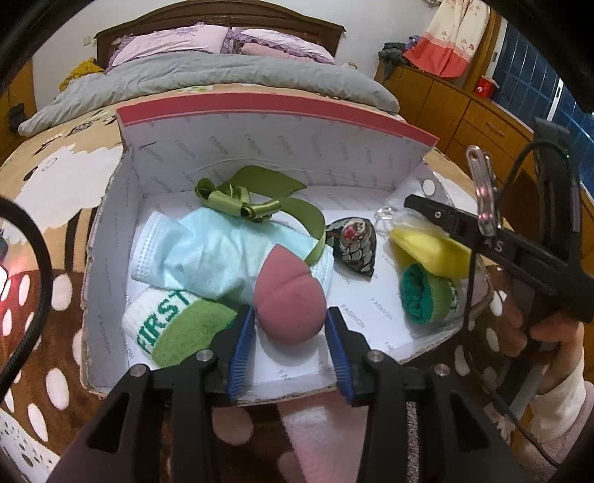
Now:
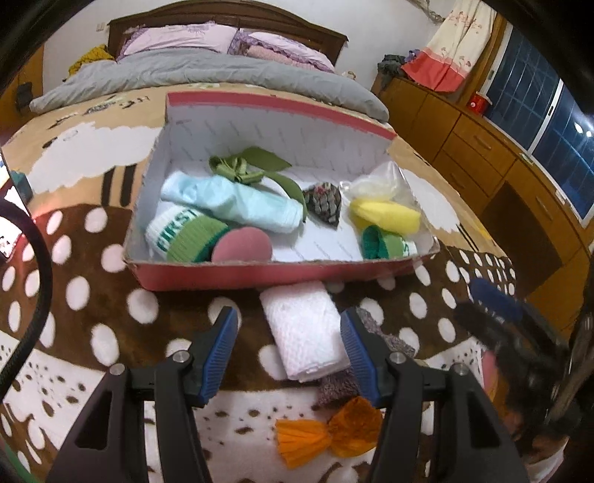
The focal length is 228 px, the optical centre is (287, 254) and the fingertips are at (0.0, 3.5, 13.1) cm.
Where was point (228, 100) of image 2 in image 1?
[205, 106]
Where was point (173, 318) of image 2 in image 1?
[167, 440]
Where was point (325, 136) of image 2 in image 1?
[345, 144]
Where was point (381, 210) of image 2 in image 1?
[427, 248]
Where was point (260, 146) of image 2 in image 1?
[259, 164]
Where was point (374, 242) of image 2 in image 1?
[417, 286]
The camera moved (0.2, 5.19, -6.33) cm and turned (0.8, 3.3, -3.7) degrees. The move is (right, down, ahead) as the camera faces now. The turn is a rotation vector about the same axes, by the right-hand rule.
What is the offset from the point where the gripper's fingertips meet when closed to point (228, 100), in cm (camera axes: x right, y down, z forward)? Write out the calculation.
Match in image 1: (205, 106)
Lens distortion: large, but it mostly cancels out here
Without the rotation = (205, 106) rotated by (-0.8, -3.3, 3.7) degrees = (201, 102)
Disparity in x = 201 - 228 = -27 px
Pixels from centre = 201 - 287 = -86 px
Depth = (focal length * move right - pixels from centre * move ahead) / disparity = (228 * 0.2 - (-86) * (-6.33)) / (-27) = (45.6 - 544.38) / (-27) = -498.78 / (-27) = 18.5 cm
Right of the camera: about -5.9 cm
Down from the camera: about -15.4 cm
Offset = (right, down, depth) - fingertips = (-5.9, -15.4, 18.5) - (0.0, 3.5, 13.1) = (-5.9, -18.9, 5.4) cm
Between the fingers? no
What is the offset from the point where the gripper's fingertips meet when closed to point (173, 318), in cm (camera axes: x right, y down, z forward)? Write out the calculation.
Match in image 1: (167, 440)
Lens distortion: too large to triangulate
Depth by eye: about 14.7 cm
Right of the camera: about -8.3 cm
Down from the camera: about 4.7 cm
Offset = (right, down, depth) - fingertips = (-8.3, 4.7, 14.7) - (0.0, 3.5, 13.1) = (-8.3, 1.2, 1.6) cm
Between the fingers? no
